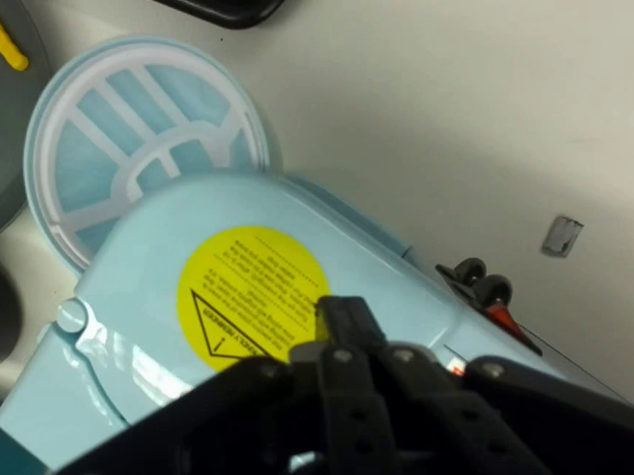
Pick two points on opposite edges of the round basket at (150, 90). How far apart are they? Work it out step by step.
Physical size ≈ 11.1 cm
Opposite edges: (27, 192), (234, 80)
Size in the image = √((234 − 27)² + (192 − 80)²) = 235 px
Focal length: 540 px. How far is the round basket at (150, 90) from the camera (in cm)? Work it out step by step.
Distance from the camera = focal length × physical size ÷ size in the image = 540 × 11.1 ÷ 235 = 25.5 cm
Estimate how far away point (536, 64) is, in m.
0.367
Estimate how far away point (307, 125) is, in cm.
40.8
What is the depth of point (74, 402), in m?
0.247
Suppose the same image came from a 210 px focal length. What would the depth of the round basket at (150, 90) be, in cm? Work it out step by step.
Distance from the camera = focal length × physical size ÷ size in the image = 210 × 11.1 ÷ 235 = 9.9 cm
